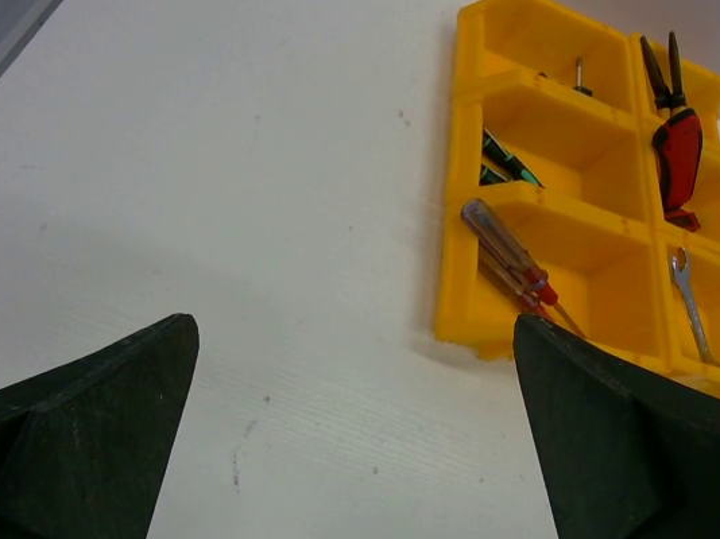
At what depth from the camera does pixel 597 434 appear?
0.093 m

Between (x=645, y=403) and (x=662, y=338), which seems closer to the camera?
(x=645, y=403)

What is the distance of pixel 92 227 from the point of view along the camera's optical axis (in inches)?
14.60

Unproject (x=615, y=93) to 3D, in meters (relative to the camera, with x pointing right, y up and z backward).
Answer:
(0.258, 0.178, -0.520)

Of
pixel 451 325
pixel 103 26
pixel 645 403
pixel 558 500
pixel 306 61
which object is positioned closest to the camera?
pixel 645 403

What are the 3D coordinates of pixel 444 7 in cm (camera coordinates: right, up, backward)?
(9.2, 28.7, -56.9)

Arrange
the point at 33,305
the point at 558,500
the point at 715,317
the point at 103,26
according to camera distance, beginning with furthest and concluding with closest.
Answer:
1. the point at 715,317
2. the point at 103,26
3. the point at 33,305
4. the point at 558,500

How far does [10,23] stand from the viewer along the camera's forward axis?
42.4cm

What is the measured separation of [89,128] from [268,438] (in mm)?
264

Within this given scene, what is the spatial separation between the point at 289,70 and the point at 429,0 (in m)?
0.202

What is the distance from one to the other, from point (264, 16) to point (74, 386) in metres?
0.469

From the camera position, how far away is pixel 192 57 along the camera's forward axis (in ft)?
1.462

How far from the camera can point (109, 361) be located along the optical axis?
0.106 metres

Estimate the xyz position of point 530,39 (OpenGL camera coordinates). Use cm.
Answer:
(18.1, 24.4, -54.9)

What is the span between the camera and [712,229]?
55.8 centimetres

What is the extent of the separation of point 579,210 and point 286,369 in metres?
0.262

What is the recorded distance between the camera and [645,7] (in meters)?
0.574

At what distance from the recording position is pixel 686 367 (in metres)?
0.393

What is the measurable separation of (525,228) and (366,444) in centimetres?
21.6

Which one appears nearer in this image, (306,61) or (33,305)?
(33,305)

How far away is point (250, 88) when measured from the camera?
1.487ft

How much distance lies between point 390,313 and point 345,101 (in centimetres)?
20.1
